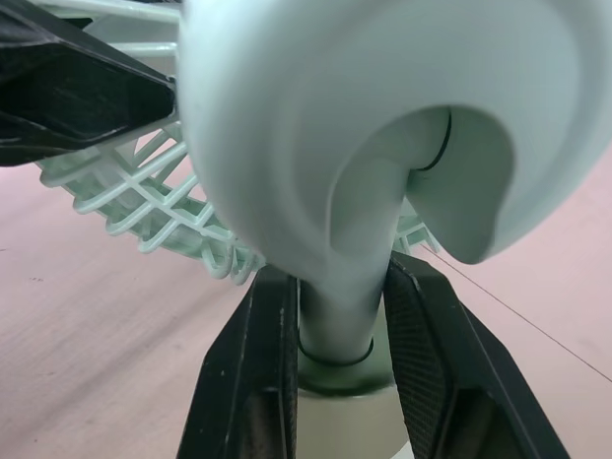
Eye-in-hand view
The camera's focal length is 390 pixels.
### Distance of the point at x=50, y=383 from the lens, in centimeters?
21.7 centimeters

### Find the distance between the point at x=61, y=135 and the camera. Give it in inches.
2.7 inches

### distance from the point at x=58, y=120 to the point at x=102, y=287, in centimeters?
22.3 centimeters

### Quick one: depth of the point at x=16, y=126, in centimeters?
6.4 centimeters

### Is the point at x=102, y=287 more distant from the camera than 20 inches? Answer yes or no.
no

